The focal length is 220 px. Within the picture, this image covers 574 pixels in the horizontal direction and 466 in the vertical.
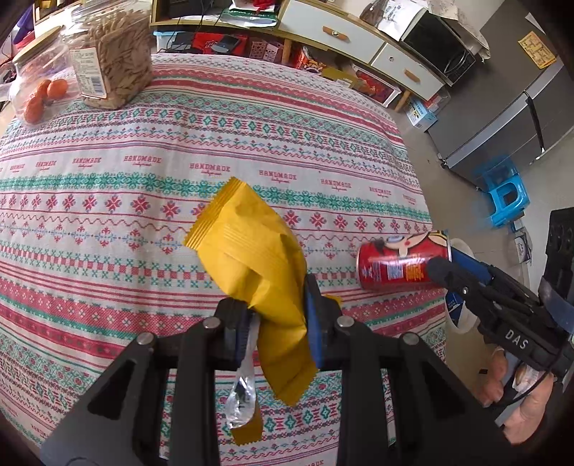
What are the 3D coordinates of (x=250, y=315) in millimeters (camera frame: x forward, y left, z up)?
(93, 12, -41)

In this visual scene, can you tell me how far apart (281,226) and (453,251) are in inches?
6.86

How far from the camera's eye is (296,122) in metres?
0.265

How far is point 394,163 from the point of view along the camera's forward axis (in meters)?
0.307

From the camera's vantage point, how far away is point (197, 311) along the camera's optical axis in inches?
6.07

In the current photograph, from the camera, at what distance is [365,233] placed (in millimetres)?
234

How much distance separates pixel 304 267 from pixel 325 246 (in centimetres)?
10.2

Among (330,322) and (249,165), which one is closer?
(330,322)

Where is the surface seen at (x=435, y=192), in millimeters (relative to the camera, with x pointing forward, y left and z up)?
(915, -813, 170)

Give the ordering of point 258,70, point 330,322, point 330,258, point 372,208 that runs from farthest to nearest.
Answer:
point 258,70 → point 372,208 → point 330,258 → point 330,322

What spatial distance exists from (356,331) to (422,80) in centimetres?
135.9

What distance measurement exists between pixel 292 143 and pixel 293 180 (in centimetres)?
5.4

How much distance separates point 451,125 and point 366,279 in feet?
4.697

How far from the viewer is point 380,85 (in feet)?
3.103

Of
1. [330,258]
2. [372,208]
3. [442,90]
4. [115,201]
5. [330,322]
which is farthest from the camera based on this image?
[442,90]

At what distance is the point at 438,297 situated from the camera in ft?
0.808

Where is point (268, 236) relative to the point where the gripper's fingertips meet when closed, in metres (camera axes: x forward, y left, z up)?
(-0.025, 0.004, 0.030)

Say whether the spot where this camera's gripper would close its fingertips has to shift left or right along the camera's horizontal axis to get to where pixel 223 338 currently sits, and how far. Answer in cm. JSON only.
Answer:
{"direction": "left", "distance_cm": 2.0}

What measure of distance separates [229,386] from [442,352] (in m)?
0.291

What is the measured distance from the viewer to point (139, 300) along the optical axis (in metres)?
0.139

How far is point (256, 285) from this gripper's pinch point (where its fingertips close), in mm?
38

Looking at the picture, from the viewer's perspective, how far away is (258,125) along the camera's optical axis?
243 millimetres

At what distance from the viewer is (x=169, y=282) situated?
155mm

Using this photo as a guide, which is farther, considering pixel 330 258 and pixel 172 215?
pixel 330 258

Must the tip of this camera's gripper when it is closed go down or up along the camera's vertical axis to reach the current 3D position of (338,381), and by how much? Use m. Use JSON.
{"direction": "down", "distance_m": 0.109}

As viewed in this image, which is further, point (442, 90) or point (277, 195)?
point (442, 90)

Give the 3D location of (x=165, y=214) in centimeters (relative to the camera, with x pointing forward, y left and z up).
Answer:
(17.3, 9.6, 0.9)
